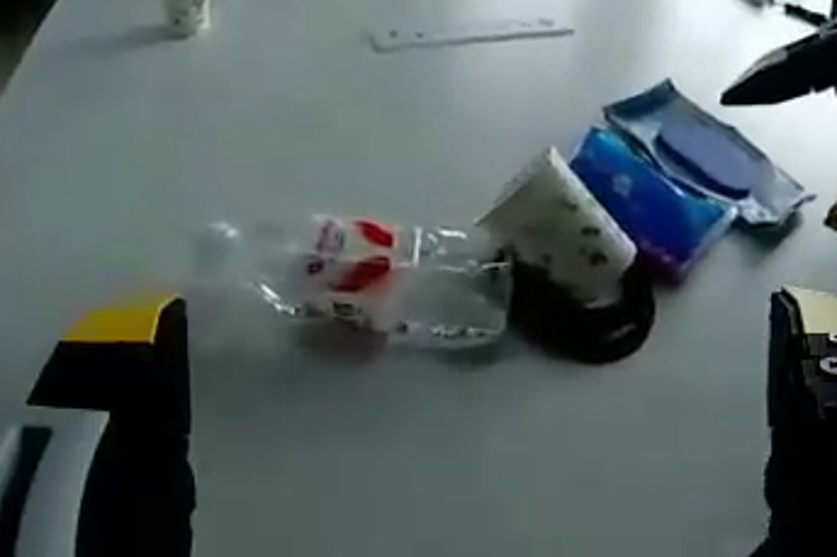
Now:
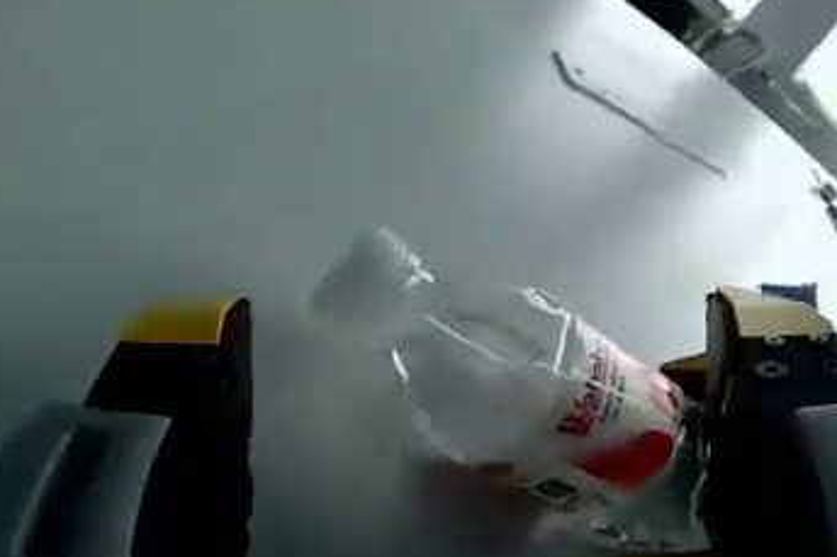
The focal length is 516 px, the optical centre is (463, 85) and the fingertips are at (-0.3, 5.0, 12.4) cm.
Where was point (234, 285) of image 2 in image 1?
[167, 294]
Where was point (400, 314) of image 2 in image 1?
[236, 256]
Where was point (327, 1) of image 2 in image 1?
[180, 109]
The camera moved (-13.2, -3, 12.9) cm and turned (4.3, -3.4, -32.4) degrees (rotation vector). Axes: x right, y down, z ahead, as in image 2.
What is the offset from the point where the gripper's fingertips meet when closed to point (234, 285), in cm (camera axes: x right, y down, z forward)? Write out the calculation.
Match in image 1: (167, 294)
Lens distortion: too large to triangulate
Estimated depth: about 14.2 cm
Right of the camera: about -7.2 cm
Down from the camera: about 6.3 cm
From the fingertips = (right, down, depth) - fingertips = (-7.2, 6.3, 14.2) - (-0.3, 5.0, 12.4) = (-6.9, 1.3, 1.8) cm
Is that point where the fingertips would close? no
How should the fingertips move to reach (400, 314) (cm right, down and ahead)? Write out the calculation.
Match in image 1: (236, 256)
Lens distortion: too large to triangulate
Estimated depth: about 13.0 cm
Right of the camera: about -1.7 cm
Down from the camera: about 6.3 cm
From the fingertips = (right, down, depth) - fingertips = (-1.7, 6.3, 13.0) - (-0.3, 5.0, 12.4) = (-1.4, 1.3, 0.6) cm
Is that point where the fingertips would close? maybe
